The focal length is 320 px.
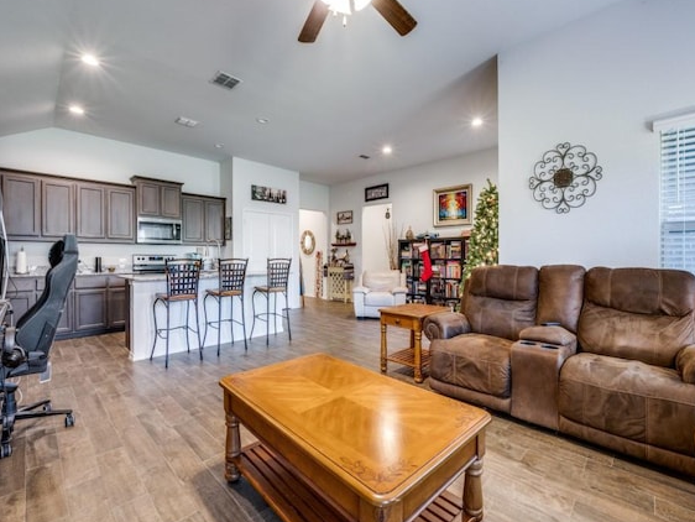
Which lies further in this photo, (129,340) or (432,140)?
(432,140)

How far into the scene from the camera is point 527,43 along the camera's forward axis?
3.05m

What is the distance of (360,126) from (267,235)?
10.1ft

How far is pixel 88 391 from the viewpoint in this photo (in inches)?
112

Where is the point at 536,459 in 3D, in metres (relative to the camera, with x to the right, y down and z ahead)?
(1.11, 1.17, 1.90)

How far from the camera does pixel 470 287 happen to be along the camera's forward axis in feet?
10.2

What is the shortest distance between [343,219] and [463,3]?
6.05 metres

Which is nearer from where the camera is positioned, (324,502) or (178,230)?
(324,502)

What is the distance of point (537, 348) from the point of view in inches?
86.4

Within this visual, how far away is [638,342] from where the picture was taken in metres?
2.17

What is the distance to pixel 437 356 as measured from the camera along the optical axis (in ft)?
8.66

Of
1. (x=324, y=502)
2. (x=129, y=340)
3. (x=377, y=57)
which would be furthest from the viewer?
(x=129, y=340)

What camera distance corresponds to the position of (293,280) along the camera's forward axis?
23.6 ft

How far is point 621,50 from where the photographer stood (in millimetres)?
2615

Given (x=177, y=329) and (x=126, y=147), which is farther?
(x=126, y=147)

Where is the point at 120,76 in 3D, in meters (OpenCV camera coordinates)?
(-2.42, -1.98, 3.48)

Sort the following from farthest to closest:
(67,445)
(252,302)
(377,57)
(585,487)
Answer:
(252,302) > (377,57) > (67,445) > (585,487)

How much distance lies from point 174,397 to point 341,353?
1823 millimetres

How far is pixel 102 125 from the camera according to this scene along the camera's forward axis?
4.79 meters

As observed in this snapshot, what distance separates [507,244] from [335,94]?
263cm

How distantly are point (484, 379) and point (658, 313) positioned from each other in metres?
1.26

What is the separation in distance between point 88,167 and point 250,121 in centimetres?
278

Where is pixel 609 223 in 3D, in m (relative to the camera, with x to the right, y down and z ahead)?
(2.21, -0.32, 2.70)
